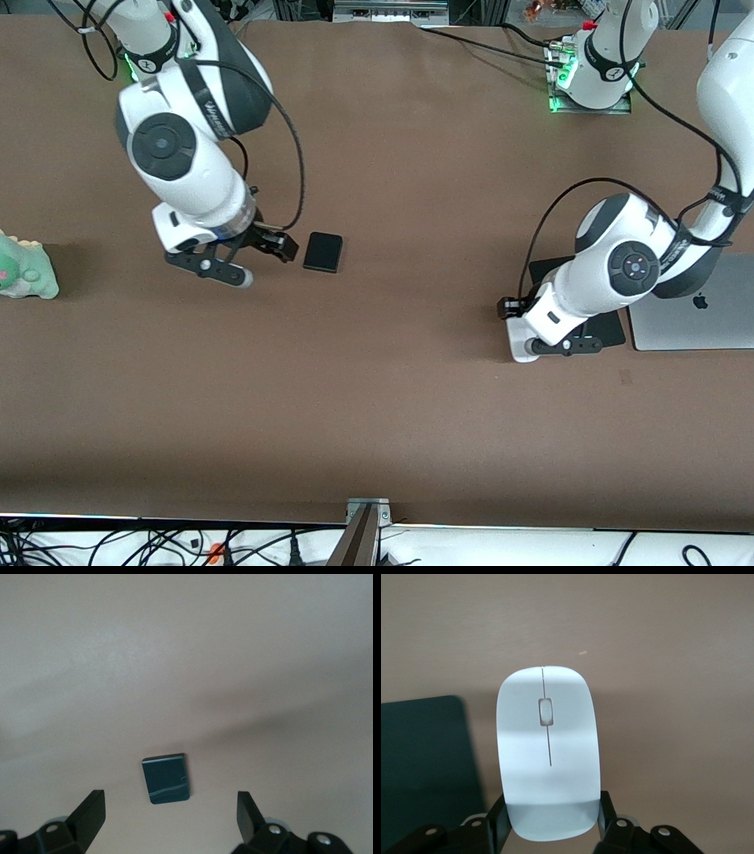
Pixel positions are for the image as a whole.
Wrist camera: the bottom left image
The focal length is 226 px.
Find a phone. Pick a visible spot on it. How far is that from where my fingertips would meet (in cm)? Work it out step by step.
Where the fingertips would meet: at (172, 797), depth ~ 16.4 cm
Phone: at (166, 778), depth ~ 38.9 cm
Forward = object depth - fingertip depth = 38.9 - 16.4 = 22.5 cm
Right of the fingertips ~ -2.6 cm
Down from the fingertips ~ 5.0 cm
Total distance = sqrt(forward**2 + right**2 + down**2) = sqrt(22.5**2 + (-2.6)**2 + 5.0**2) = 23.2 cm
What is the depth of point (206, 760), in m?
0.397
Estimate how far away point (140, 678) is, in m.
0.371
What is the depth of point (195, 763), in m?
0.398
